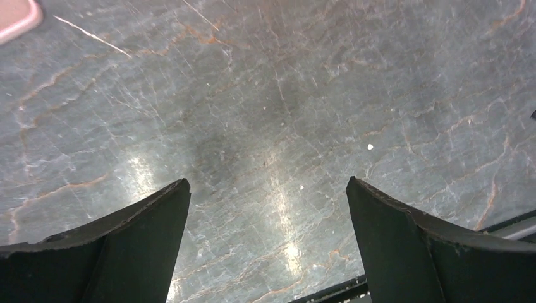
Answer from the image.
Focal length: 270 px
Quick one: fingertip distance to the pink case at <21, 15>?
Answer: Around 267 mm
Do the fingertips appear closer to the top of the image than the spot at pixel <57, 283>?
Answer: Yes
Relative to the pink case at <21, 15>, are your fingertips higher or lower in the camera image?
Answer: Lower
